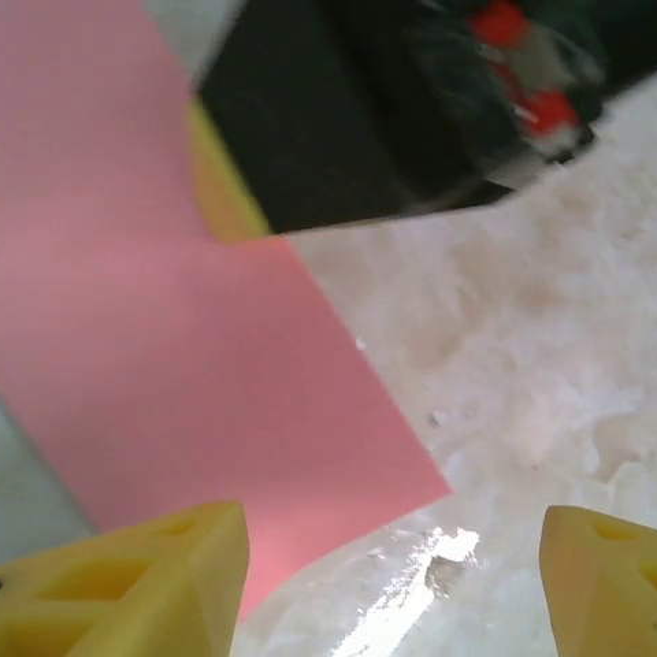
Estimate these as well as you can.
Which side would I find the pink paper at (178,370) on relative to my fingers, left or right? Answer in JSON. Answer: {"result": "left"}
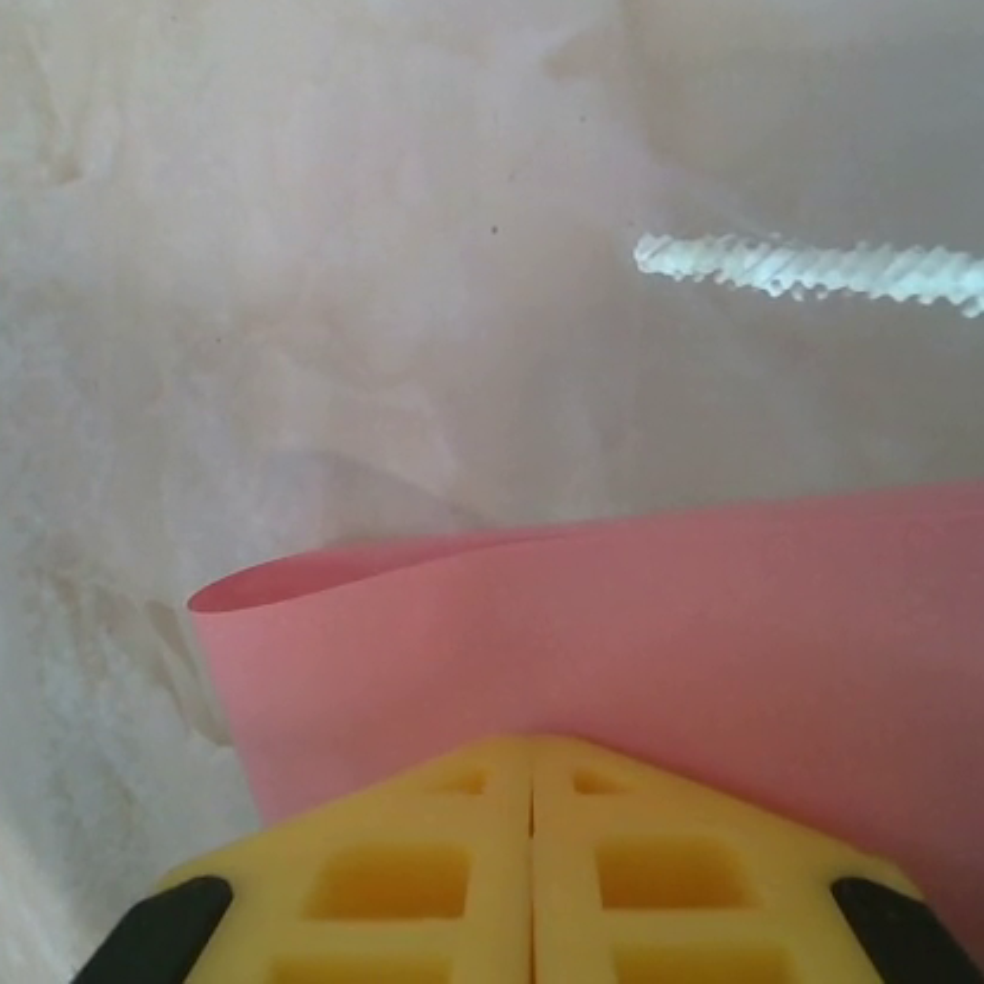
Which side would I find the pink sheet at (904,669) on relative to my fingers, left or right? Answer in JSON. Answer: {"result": "right"}
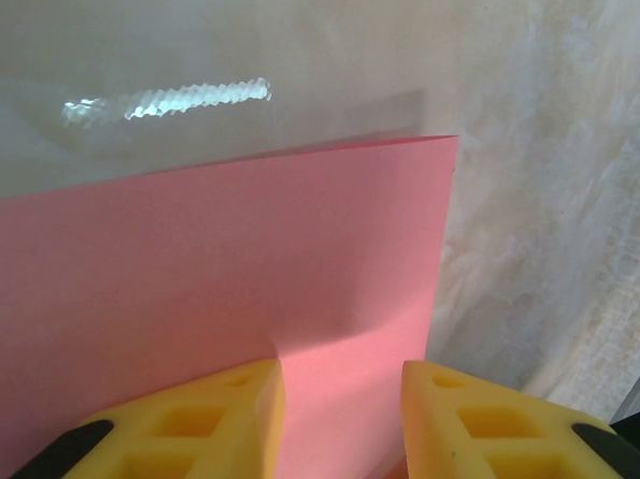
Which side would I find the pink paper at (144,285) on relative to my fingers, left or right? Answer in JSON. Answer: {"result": "left"}
